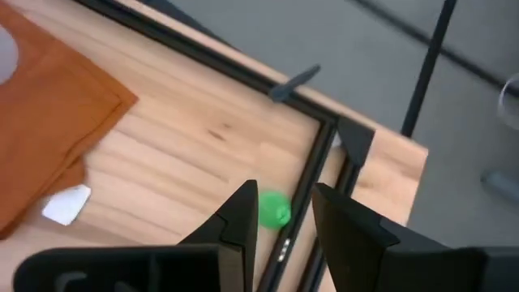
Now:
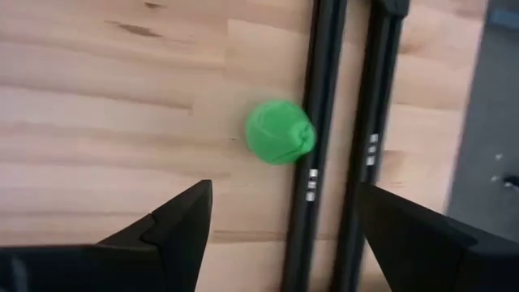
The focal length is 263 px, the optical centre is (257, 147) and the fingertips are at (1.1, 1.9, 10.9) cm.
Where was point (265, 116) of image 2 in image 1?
[266, 198]
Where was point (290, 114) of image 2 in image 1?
[280, 200]
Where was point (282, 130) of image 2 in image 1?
[273, 208]
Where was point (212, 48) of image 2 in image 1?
[250, 153]
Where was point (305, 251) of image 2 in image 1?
out of view
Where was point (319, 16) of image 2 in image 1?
[312, 153]
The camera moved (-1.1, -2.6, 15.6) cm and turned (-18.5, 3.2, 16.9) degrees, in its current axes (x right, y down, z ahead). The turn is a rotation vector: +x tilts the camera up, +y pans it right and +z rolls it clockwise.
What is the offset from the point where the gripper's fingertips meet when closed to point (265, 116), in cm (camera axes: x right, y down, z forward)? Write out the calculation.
Match in image 1: (266, 198)
Lens distortion: small, but the shift is too small to rely on once the turn is undone
Estimated depth ≈ 19.4 cm
Right of the camera = (x - centre x) × depth / focal length = (265 - 257) × 19.4 / 263 = 0.6 cm
Down from the camera = (y - centre y) × depth / focal length = (116 - 147) × 19.4 / 263 = -2.3 cm
From the fingertips = (right, down, depth) - fingertips = (0.6, -2.3, 19.4) - (1.1, 1.9, 10.9) = (-0.5, -4.2, 8.5) cm
Between the fingers? no
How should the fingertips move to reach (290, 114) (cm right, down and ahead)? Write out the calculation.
Match in image 1: (280, 200)
Lens distortion: small
Corrected for the turn = (280, 200) rotated by (18.5, -3.2, -16.9) degrees = (267, 109)
Disparity in x = 267 - 290 = -23 px
Pixels from centre = 267 - 257 = 10 px
Depth = (focal length × move right - pixels from centre × move ahead) / disparity = (263 × (-1.1) - 10 × 15.6) / (-23) = (-289.3 - 156) / (-23) = -445.3 / (-23) = 19.4 cm
Right of the camera = (x - centre x) × depth / focal length = (290 - 257) × 19.4 / 263 = 2.4 cm
Down from the camera = (y - centre y) × depth / focal length = (114 - 147) × 19.4 / 263 = -2.4 cm
From the fingertips = (right, down, depth) - fingertips = (2.4, -2.4, 19.4) - (1.1, 1.9, 10.9) = (1.3, -4.3, 8.5) cm
Between the fingers? no
